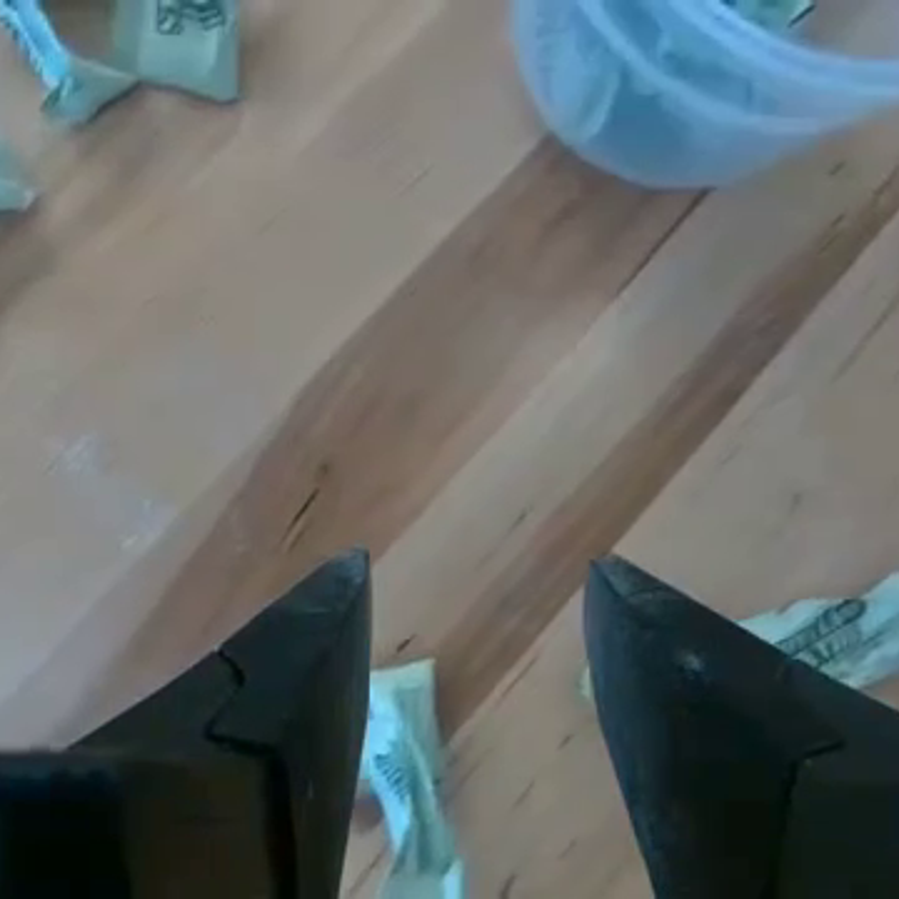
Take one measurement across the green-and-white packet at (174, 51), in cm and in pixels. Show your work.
True size ≈ 3.0 cm
Endpoints: (116, 51), (238, 51)
Apparent size = 238 − 116 = 122 px
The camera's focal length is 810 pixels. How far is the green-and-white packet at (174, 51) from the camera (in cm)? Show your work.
Distance = focal length × true size / apparent size = 810 × 3.0 / 122 = 19.9 cm
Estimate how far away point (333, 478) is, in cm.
20.5
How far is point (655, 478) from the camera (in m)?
0.218
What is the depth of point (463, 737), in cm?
20.6
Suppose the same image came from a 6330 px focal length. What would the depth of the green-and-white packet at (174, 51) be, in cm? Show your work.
Distance = focal length × true size / apparent size = 6330 × 3.0 / 122 = 155.7 cm
